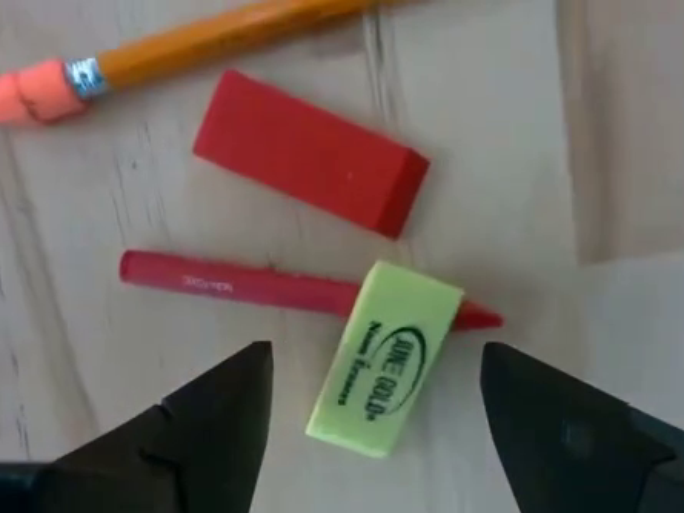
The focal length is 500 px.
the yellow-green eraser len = 4.4 centimeters
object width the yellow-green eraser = 2.0 centimeters
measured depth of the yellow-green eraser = 10.9 centimeters
